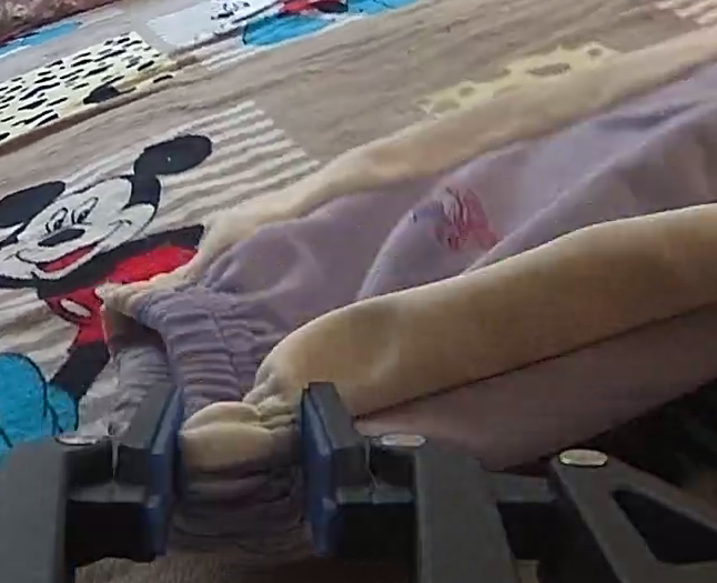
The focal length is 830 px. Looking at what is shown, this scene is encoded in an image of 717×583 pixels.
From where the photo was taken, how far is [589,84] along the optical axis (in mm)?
449

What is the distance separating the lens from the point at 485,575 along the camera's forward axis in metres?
0.076

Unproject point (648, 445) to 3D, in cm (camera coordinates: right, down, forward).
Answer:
(8.7, 4.6, 23.2)

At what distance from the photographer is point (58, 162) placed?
58.0cm

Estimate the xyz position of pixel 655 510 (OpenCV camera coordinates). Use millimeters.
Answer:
(36, 26, 92)

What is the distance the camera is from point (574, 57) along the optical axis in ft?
1.725

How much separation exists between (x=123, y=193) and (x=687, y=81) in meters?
0.345

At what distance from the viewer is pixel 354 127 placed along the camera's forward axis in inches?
19.66

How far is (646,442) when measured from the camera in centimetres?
23.3

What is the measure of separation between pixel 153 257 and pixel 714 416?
0.924ft

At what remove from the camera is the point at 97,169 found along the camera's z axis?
545 millimetres

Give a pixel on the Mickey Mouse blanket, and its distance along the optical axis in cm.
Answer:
[350,50], 63.7 cm

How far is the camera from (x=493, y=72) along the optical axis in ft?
1.741
